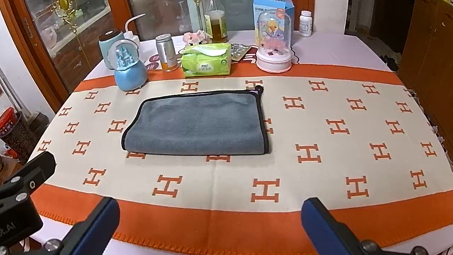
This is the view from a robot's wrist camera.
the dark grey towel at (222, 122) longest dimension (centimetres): 30.0
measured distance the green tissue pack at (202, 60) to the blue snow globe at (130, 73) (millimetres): 212
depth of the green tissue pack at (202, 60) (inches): 22.4
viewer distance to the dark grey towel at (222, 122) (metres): 0.454
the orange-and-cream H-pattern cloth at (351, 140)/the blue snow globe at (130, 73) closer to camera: orange-and-cream H-pattern cloth
